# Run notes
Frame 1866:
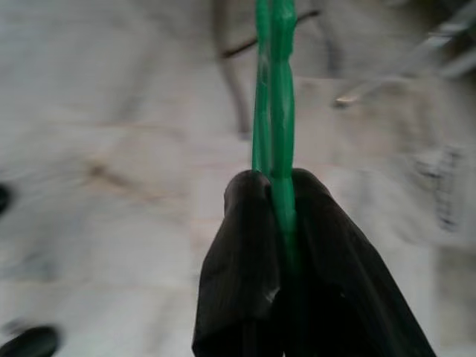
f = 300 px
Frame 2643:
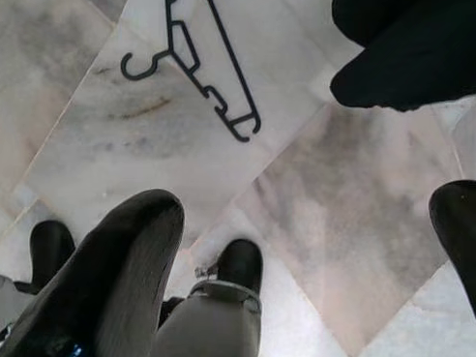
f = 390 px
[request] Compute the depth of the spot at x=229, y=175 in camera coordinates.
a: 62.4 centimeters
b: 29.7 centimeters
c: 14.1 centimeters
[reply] a
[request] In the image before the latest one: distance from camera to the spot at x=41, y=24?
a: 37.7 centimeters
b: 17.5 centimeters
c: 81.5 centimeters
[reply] c
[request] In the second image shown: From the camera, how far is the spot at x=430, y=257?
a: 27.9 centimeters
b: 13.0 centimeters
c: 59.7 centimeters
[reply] c
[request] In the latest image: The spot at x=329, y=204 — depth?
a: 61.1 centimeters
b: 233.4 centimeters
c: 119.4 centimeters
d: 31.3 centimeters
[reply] a
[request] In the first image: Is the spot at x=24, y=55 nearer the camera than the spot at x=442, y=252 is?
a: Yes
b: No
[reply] a
